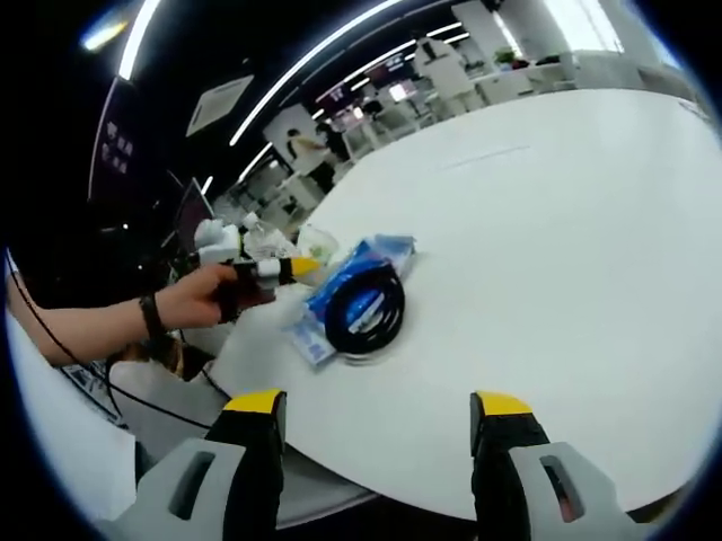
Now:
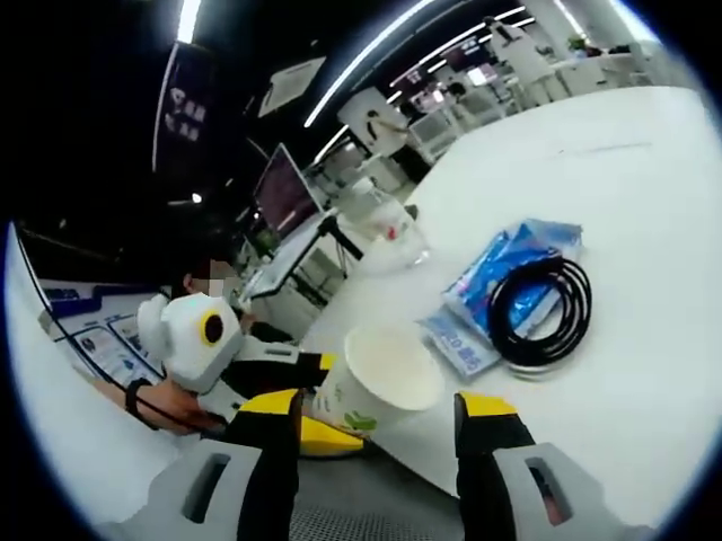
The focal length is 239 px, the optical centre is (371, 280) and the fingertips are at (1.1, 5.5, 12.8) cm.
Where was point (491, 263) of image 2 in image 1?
[339, 274]
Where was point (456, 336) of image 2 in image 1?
[309, 336]
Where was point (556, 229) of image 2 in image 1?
[392, 241]
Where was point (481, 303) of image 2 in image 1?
[323, 309]
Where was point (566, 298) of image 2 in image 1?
[388, 299]
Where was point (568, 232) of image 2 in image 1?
[402, 243]
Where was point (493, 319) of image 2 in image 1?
[328, 321]
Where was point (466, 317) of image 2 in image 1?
[315, 321]
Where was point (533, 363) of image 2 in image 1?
[360, 352]
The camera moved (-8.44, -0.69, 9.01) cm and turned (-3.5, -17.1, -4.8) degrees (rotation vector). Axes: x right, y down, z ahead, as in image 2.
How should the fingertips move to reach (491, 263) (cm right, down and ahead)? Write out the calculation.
Same point in image 1: (339, 274)
Lens distortion: too large to triangulate
Estimated depth ≈ 25.4 cm
Right of the camera ≈ 13.9 cm
Down from the camera ≈ -2.0 cm
From the fingertips = (right, down, depth) - fingertips = (13.9, -2.0, 25.4) - (1.1, 5.5, 12.8) = (12.8, -7.5, 12.6) cm
Would the fingertips close on that exact spot? no
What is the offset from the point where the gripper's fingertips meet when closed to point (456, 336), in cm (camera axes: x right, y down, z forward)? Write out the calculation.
Same point in image 1: (309, 336)
Lens distortion: too large to triangulate
Estimated depth ≈ 23.9 cm
Right of the camera ≈ 9.0 cm
Down from the camera ≈ 6.0 cm
From the fingertips = (right, down, depth) - fingertips = (9.0, 6.0, 23.9) - (1.1, 5.5, 12.8) = (7.9, 0.5, 11.1) cm
Would the fingertips close on that exact spot? no
